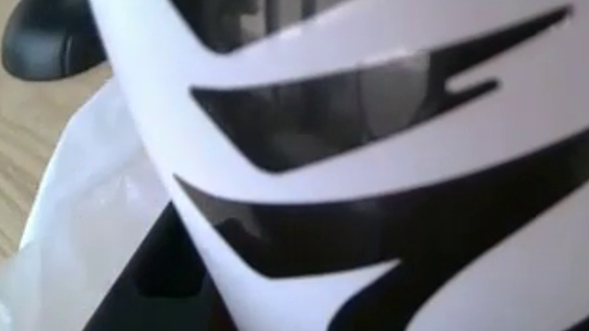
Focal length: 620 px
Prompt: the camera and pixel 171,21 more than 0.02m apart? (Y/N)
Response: Y.

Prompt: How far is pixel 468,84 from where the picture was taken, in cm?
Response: Around 4.7cm.

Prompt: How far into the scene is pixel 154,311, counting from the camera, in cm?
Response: Around 8.4cm.

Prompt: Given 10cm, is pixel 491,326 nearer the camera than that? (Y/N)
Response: Y.

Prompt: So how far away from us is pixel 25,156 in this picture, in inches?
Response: Around 10.1in.

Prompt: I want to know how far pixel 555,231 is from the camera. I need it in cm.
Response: Around 5.4cm.

